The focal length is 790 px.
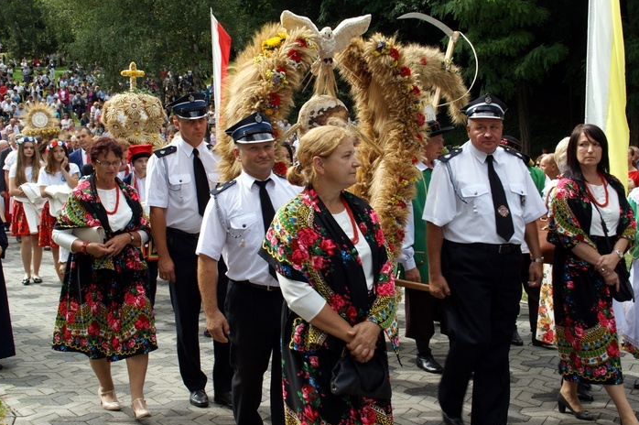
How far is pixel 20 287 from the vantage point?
10498mm

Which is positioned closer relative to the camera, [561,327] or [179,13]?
[561,327]

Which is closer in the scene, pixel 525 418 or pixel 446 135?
pixel 525 418

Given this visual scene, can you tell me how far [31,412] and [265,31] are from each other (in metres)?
3.17

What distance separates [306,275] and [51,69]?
58040 millimetres

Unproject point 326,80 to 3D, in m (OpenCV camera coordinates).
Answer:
(0.05, -1.01, 6.00)

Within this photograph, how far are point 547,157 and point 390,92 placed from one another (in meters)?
2.85

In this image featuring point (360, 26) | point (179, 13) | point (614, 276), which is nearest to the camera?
point (614, 276)

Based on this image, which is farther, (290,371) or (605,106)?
(605,106)

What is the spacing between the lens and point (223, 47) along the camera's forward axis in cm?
902

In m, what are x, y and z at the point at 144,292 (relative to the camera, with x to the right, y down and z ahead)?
(-1.22, 0.56, 5.49)

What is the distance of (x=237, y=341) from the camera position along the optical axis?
14.7 feet

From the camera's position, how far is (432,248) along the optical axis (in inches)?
202

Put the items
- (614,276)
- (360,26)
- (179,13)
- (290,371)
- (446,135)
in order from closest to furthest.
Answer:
(290,371) < (614,276) < (360,26) < (446,135) < (179,13)

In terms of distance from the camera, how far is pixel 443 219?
198 inches

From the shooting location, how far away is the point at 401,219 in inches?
224

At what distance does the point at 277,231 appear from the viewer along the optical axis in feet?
11.6

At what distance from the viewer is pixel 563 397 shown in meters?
5.37

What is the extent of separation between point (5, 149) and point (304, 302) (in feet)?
40.3

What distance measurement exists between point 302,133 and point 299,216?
7.85ft

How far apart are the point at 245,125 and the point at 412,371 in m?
2.94

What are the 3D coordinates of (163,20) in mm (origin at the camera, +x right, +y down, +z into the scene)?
(-6492, -7977, 32684)

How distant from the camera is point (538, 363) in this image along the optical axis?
6.70 meters
